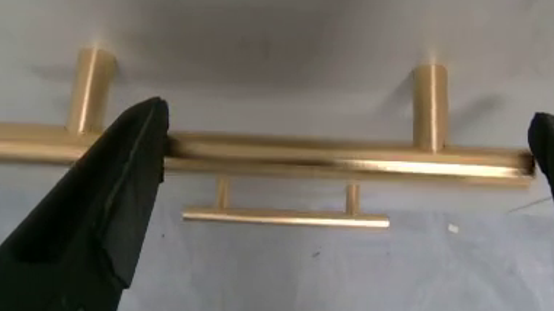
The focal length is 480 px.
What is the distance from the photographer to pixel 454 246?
0.515 m

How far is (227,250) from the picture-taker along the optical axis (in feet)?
1.765

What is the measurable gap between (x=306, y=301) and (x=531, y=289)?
0.251m

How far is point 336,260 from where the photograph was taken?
52.8cm

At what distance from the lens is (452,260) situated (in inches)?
20.35

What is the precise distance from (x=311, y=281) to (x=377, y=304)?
0.077 meters

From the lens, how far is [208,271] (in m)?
0.539

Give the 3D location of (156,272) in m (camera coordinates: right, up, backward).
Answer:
(-0.132, -0.129, -0.545)

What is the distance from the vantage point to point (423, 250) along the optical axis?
20.42 inches

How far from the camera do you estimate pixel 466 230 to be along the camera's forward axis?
20.07 inches

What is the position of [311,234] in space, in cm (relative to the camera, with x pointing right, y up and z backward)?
(4.0, -8.7, -53.0)

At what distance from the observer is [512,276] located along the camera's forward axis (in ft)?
1.686
